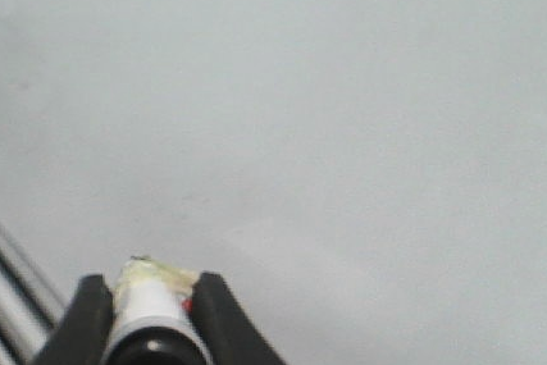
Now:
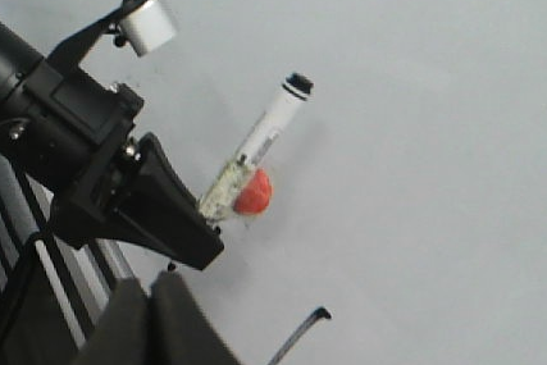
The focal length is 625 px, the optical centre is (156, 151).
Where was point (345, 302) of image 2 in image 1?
[320, 267]
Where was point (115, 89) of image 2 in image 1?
moved
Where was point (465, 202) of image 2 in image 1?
[432, 96]
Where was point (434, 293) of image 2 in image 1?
[426, 222]
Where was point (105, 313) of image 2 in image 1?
on the gripper
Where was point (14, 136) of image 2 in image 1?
moved
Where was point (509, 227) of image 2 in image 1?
[496, 108]
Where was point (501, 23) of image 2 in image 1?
out of view
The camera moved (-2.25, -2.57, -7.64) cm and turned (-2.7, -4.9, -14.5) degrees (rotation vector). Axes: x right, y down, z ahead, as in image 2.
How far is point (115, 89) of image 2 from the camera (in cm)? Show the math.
In image 1: it moved, so can't triangulate
Depth by eye ~ 33.4 cm
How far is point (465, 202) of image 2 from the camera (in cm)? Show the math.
In image 1: (432, 96)
Lens distortion: small
Without the rotation = (432, 96) rotated by (2.7, 4.9, 14.5) degrees = (508, 145)
Disparity in y = 145 - 202 = -57 px
Pixels from centre = 145 - 151 = -6 px
Depth = (focal length * move down - pixels from centre * move ahead) / disparity = (625 * (-2.57) - (-6) * (-7.64)) / (-57) = (-1606.25 - 45.84) / (-57) = -1652.09 / (-57) = 29.0 cm
